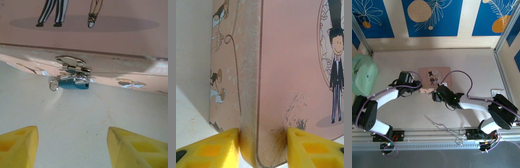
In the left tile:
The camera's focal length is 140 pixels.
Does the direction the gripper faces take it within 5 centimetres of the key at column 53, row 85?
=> yes
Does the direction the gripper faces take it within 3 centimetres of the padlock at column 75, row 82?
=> yes
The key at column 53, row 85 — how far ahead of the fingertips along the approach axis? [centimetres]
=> About 9.3 centimetres.
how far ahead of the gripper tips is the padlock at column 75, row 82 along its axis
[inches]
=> The padlock at column 75, row 82 is 2.0 inches ahead.
